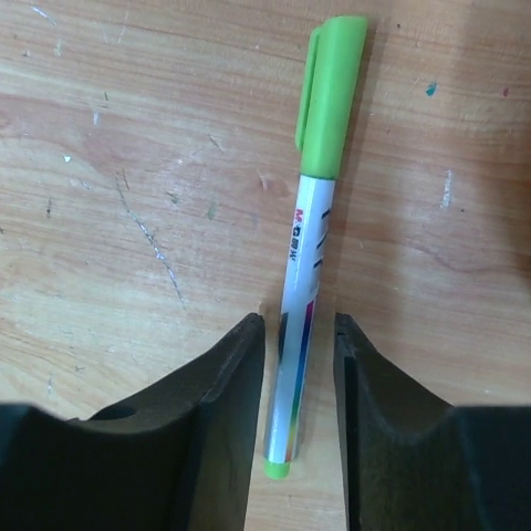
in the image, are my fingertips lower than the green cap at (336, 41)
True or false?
True
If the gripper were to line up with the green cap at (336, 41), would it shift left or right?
Right
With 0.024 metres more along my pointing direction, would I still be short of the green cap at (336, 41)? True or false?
True
